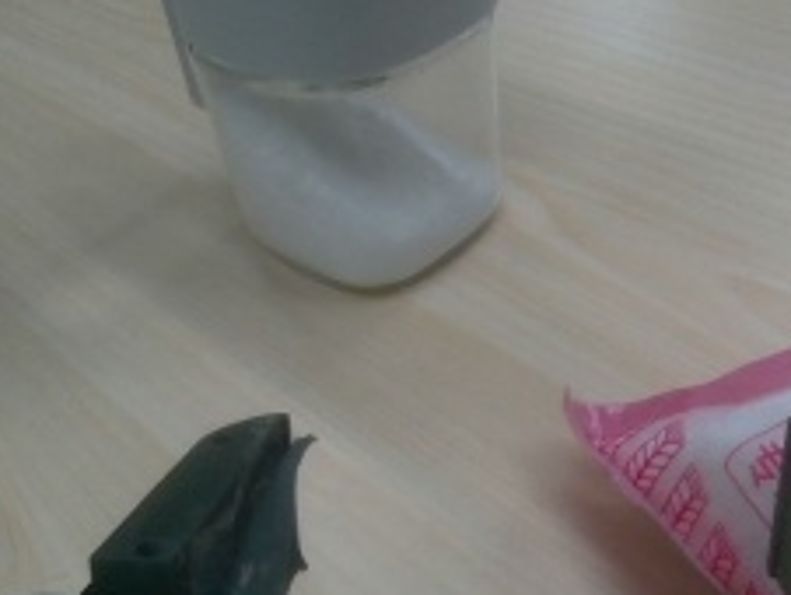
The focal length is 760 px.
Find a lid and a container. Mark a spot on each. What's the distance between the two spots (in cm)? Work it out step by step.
Lid: pixel (281, 33), depth ≈ 17.1 cm
Container: pixel (337, 75), depth ≈ 17.8 cm
Offset across the image ≈ 1.3 cm
Depth offset = 17.8 − 17.1 = 0.7 cm
Distance = √(offset across the image² + depth offset²) = √(1.3² + 0.7²) = 1.5 cm
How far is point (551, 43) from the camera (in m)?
0.333
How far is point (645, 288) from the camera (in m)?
0.227
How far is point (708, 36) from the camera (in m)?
0.330
